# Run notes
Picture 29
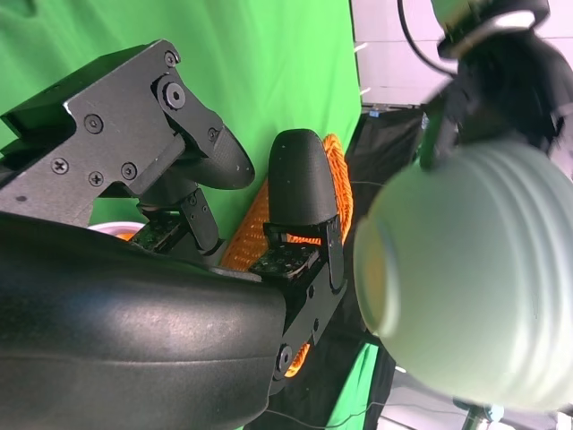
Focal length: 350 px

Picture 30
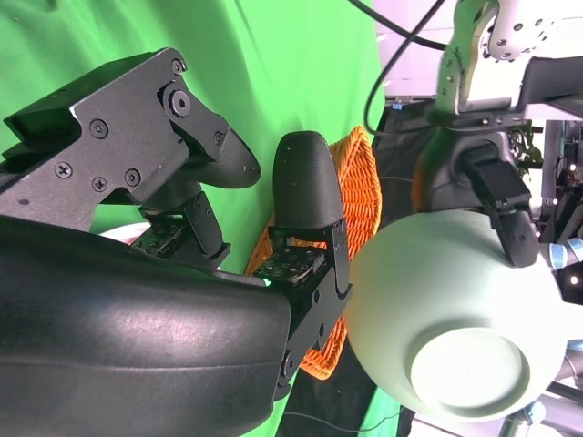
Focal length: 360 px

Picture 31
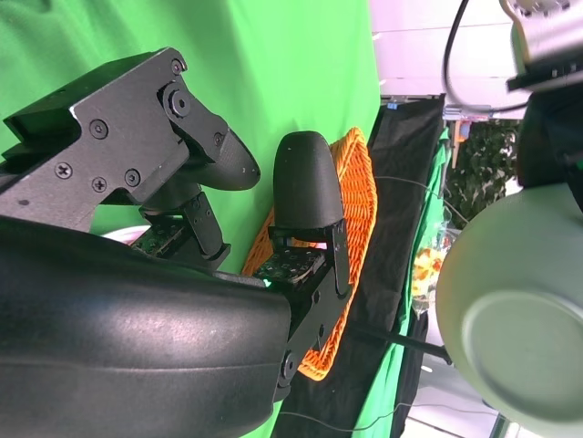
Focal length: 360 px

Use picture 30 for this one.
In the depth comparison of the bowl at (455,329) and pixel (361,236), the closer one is the bowl at (455,329).
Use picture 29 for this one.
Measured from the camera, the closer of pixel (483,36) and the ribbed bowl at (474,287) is the ribbed bowl at (474,287).
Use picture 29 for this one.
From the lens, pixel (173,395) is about 7 centimetres away.
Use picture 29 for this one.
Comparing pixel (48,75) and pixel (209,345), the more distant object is pixel (48,75).
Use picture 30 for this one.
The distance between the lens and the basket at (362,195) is 55 centimetres.
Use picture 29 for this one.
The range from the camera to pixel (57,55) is 21 centimetres.
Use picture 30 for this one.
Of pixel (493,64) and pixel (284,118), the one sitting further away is pixel (284,118).
